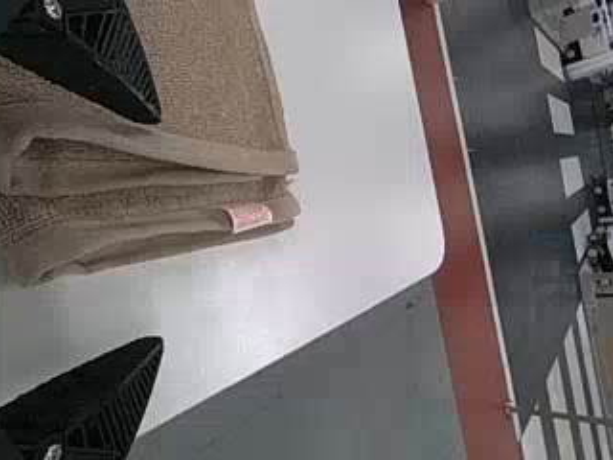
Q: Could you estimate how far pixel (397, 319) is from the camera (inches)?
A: 81.3 inches.
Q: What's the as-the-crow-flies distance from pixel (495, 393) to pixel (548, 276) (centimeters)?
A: 208.4 centimeters.
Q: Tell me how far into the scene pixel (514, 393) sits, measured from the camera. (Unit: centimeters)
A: 306.6 centimeters.
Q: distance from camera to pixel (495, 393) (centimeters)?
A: 282.5 centimeters.
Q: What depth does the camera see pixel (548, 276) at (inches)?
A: 170.5 inches.
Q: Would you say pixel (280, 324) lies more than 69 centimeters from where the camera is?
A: No.
